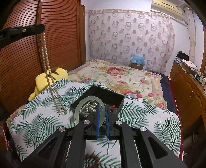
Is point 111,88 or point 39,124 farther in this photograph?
point 111,88

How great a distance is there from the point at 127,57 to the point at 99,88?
1904mm

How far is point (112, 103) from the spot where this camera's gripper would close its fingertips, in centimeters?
16.2

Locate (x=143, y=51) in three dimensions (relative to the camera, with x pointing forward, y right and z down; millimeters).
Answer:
(1648, 1005, -887)

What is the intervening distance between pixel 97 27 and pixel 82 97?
2185 millimetres

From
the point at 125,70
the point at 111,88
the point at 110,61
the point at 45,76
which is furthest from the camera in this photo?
the point at 110,61

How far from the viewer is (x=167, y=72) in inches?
61.63

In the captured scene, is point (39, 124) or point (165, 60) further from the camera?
point (165, 60)

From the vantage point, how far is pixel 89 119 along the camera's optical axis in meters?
0.09

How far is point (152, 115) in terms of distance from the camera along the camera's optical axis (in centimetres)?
24.2

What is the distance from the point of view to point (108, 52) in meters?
2.01

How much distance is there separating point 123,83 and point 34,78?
3.512 ft

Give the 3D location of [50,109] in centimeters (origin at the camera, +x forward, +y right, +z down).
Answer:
(26.9, -21.7, 9.1)

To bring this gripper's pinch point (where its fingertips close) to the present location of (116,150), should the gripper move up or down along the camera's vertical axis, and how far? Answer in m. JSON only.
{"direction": "down", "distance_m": 0.134}

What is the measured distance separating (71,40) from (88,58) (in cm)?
137.8

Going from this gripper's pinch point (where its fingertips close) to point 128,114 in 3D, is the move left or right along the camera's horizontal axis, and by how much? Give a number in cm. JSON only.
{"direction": "right", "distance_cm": 9.2}

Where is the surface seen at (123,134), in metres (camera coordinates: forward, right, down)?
(0.060, 0.019, 0.042)

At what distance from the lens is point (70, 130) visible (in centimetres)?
6.9

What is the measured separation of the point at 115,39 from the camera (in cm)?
175.6

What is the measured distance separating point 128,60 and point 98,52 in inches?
33.91

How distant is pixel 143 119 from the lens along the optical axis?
0.23 meters

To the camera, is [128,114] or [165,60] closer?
[128,114]

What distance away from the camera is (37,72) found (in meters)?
0.69

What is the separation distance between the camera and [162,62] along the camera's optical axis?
4.895ft

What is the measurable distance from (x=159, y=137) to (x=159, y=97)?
703 millimetres

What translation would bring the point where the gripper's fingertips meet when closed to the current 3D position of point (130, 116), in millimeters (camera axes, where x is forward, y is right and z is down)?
(120, 93, 66)

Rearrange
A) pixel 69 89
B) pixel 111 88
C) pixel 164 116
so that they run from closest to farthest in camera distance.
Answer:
pixel 164 116 < pixel 69 89 < pixel 111 88
